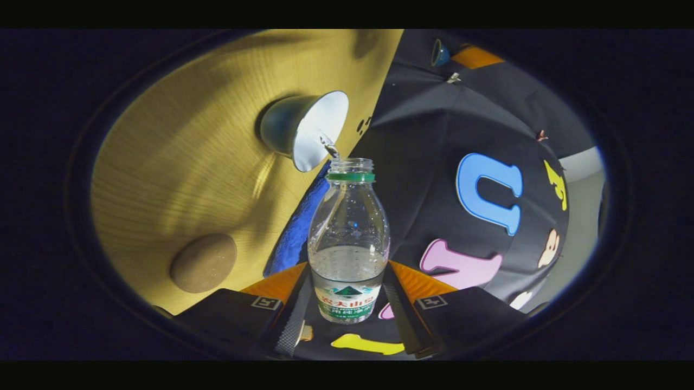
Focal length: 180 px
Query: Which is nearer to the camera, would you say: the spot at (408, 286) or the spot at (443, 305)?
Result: The spot at (443, 305)
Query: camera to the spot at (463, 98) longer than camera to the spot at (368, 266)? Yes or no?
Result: Yes
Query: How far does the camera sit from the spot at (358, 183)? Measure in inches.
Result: 4.6 in
